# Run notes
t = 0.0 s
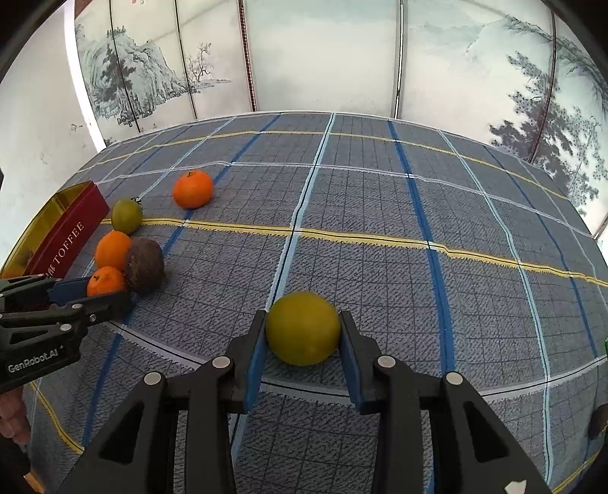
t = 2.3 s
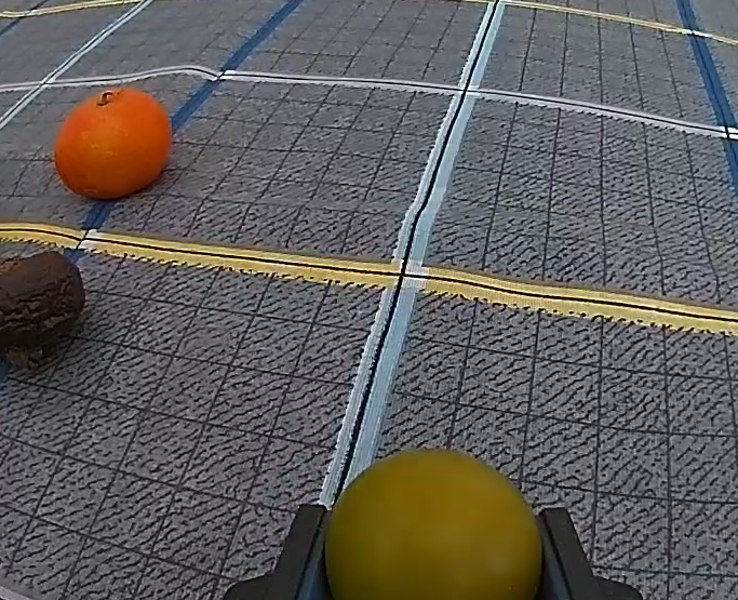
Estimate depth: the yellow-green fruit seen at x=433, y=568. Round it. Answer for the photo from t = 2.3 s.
Roughly 9 cm.
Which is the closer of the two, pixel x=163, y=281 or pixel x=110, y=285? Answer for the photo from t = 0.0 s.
Pixel x=110, y=285.
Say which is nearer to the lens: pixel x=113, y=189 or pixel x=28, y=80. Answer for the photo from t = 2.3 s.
Pixel x=113, y=189.
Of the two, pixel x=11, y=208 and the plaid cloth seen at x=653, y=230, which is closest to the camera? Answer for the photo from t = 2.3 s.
The plaid cloth seen at x=653, y=230.
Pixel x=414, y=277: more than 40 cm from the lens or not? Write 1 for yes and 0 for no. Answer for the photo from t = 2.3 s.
0
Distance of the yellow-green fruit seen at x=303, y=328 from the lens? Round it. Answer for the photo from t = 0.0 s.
Roughly 10 cm.
